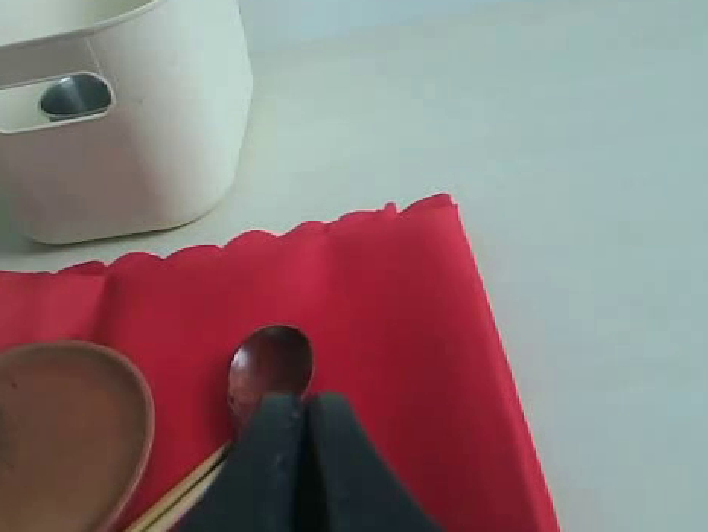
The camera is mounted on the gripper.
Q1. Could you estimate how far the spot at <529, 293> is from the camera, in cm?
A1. 38.1 centimetres

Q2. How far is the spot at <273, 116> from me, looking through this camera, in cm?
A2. 57.7 centimetres

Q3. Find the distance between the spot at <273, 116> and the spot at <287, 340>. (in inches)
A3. 10.4 inches

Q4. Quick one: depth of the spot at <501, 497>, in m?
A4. 0.288 metres

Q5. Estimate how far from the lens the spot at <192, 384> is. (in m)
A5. 0.364 metres

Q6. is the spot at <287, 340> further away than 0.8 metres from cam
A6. No

